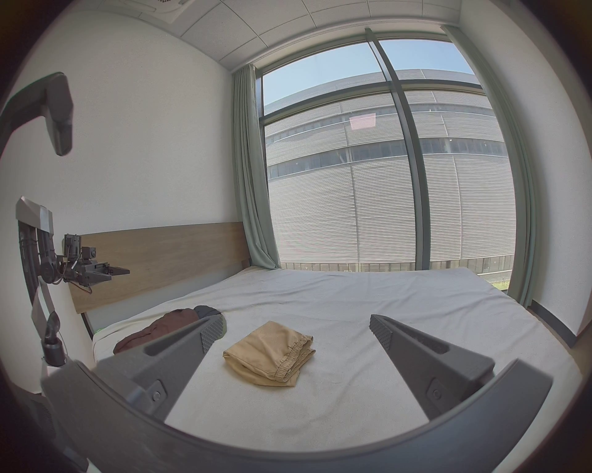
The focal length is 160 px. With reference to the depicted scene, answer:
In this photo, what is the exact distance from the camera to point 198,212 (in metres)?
1.188

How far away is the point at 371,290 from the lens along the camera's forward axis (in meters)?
0.859

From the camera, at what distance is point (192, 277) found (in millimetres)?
1063

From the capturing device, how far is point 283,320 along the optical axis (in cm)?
66.6

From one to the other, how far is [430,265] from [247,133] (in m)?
2.078

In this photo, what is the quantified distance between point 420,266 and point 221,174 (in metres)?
1.965

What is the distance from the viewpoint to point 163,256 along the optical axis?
88.0cm

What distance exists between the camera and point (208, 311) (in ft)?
2.198

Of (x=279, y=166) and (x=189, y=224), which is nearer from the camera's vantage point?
(x=189, y=224)

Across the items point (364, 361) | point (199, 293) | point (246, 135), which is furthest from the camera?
point (246, 135)

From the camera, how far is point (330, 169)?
1.372 meters

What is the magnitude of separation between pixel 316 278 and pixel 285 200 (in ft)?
2.659

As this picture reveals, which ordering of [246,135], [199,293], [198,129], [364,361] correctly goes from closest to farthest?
[364,361]
[199,293]
[198,129]
[246,135]

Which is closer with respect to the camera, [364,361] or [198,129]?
[364,361]

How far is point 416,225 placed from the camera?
1.115 metres

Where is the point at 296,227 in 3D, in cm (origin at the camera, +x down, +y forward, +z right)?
(-9.4, 153.8, 0.8)

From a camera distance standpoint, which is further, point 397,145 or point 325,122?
point 325,122

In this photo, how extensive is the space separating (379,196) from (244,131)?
1483mm

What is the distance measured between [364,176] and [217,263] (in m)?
1.475

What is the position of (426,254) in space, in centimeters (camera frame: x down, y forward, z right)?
(13.2, 100.9, 100.6)

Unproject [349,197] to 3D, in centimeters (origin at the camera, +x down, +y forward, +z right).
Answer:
(-35.1, 133.3, 46.9)

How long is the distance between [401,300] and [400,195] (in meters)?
0.889

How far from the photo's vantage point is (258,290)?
39.63 inches
